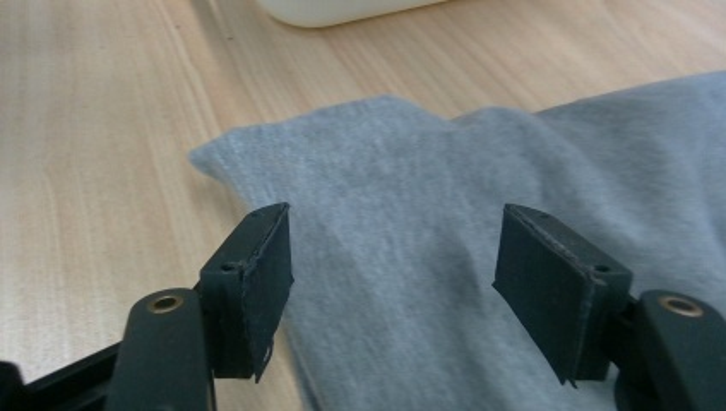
Input: Depth comparison between the spot at <348, 238> and the spot at <279, 29>: which is farther?
Output: The spot at <279, 29>
Input: Report the depth value at the spot at <81, 129>. Measure in inches. A rough figure will do.
Output: 6 in
Input: how far away is the spot at <639, 33> from the camera in this shot
Measure in inches. A rough figure will do.
Output: 8 in
Input: Give the range difference of the spot at <324, 55> relative to the spot at <423, 173>. Measure in inches. A rough figure will do.
Output: 2 in
Input: how far is it the spot at <279, 29> to the spot at <639, 33>
Measure in inches. A rough figure will do.
Output: 8 in
Input: Tell me if the spot at <297, 67> is beyond 5.8 in from the camera.
Output: Yes
Input: Measure the spot at <81, 129> to the spot at <423, 173>, straight line. Measure in inches. A rough figure will do.
Output: 6 in
